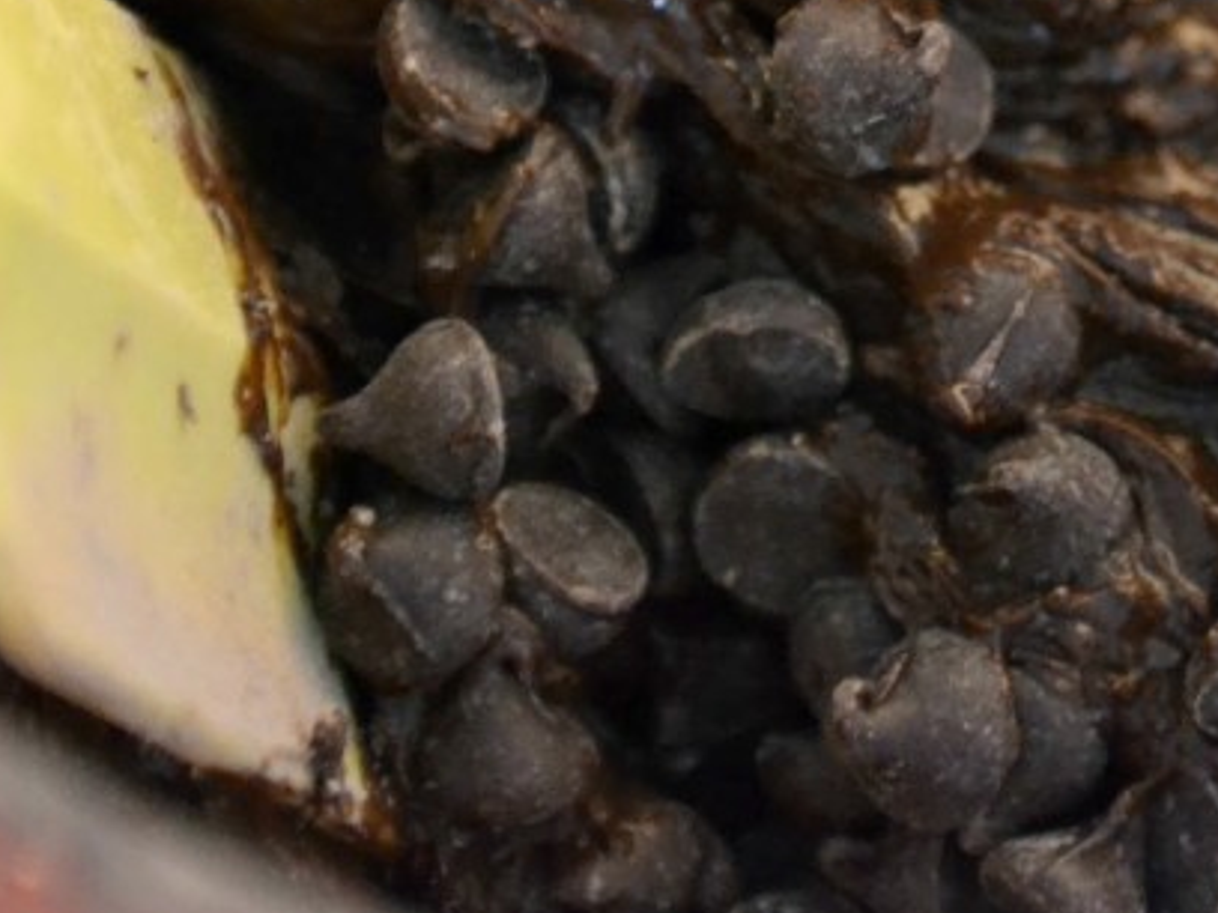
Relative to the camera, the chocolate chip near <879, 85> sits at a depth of 21 cm.
